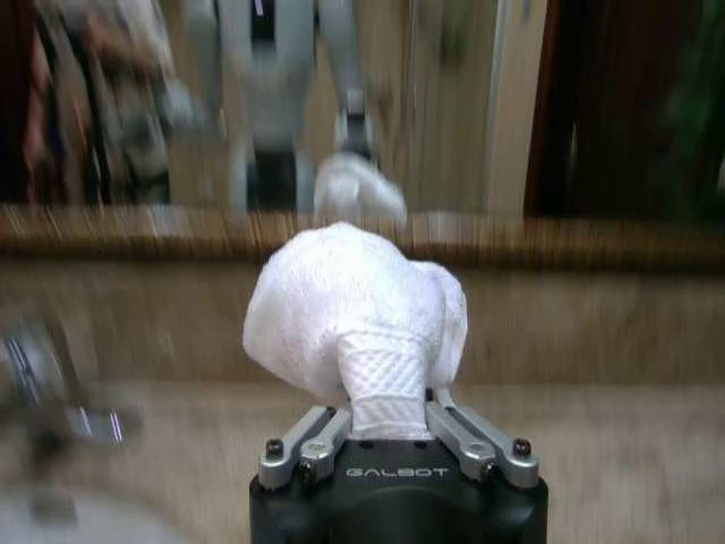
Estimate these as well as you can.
Please report the distance between the lens and the spot at (368, 31). Measure in centimetres. Answer in JSON. Answer: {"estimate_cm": 256.5}
How much distance separates the camera from the spot at (145, 235)? Measure in centimetres. Answer in JSON. Answer: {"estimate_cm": 41.4}
In this picture, how far from the camera is the spot at (167, 286)? Measure in centimetres. Answer in JSON. Answer: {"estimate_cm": 43.1}
I need to know which of the spot at (614, 305) and the spot at (381, 25) is farther from the camera. Answer in JSON. Answer: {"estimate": "spot at (381, 25)"}
Is the spot at (478, 262) less than 20 centimeters from the camera? Answer in JSON. Answer: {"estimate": false}
Depth reading at the spot at (129, 290)? Measure in centimetres. Answer in JSON. Answer: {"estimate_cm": 43.0}
How far is the spot at (129, 290) located from the spot at (381, 25)? Measure in centimetres. Answer in JSON. Answer: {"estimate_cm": 251.2}
